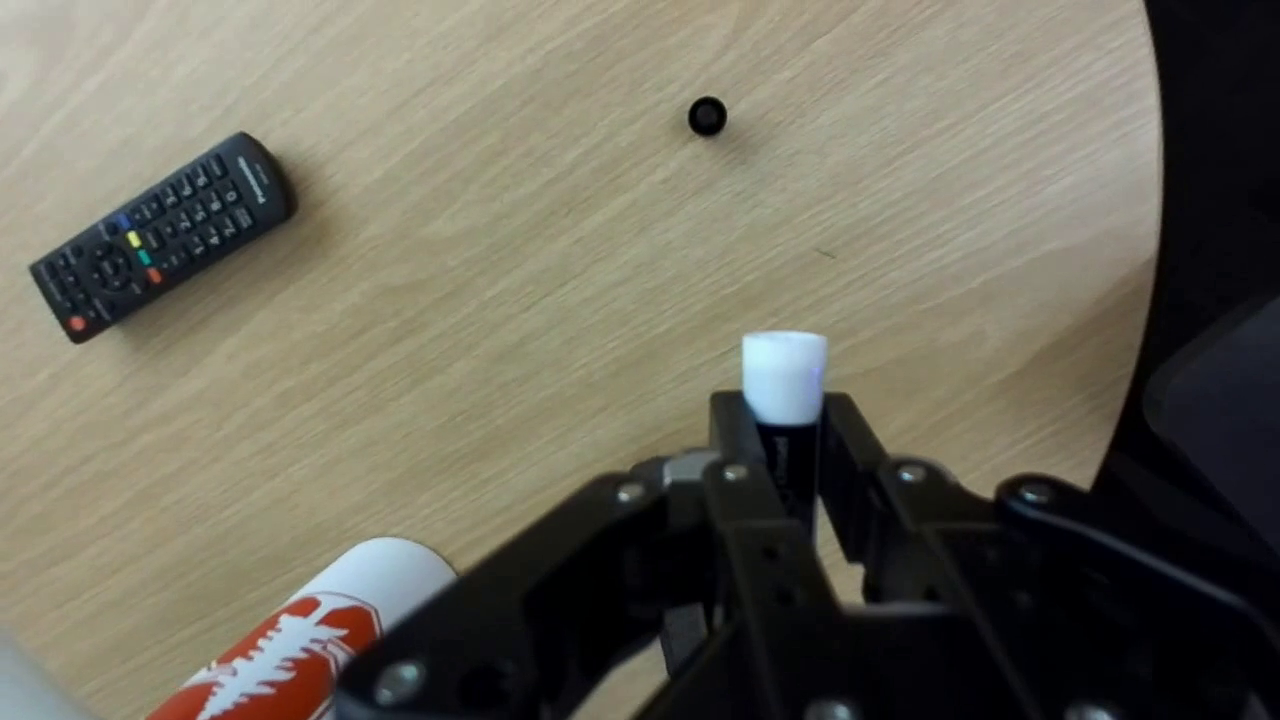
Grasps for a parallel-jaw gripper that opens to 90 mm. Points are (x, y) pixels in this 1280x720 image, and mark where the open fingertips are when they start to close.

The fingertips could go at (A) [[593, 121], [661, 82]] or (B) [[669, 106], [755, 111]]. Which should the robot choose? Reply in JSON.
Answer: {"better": "B", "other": "misses"}

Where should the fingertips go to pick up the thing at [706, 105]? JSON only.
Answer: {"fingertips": [[674, 140], [746, 102]]}

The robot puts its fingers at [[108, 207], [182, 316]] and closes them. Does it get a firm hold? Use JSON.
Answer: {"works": true}

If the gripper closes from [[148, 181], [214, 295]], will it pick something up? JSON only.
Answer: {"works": true}

